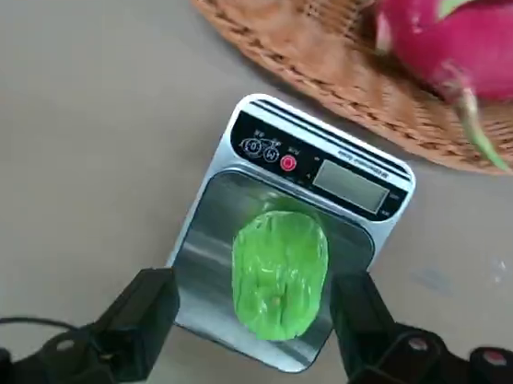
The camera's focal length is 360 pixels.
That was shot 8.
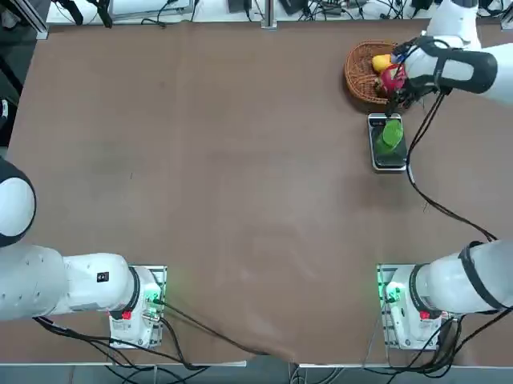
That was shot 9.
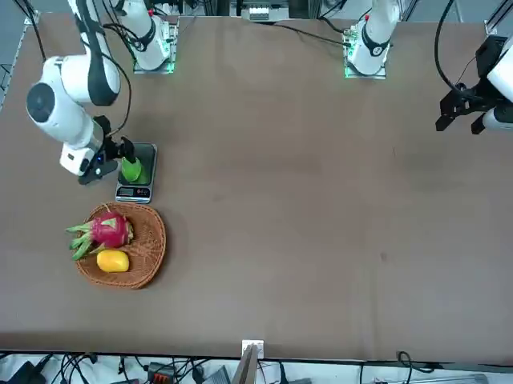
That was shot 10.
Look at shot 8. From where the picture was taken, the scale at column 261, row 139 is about 26.5 centimeters away.
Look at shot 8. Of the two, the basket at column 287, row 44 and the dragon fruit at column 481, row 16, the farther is the basket.
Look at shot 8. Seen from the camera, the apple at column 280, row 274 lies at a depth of 20.1 centimeters.
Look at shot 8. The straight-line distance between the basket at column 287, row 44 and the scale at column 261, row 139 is 7.6 centimeters.
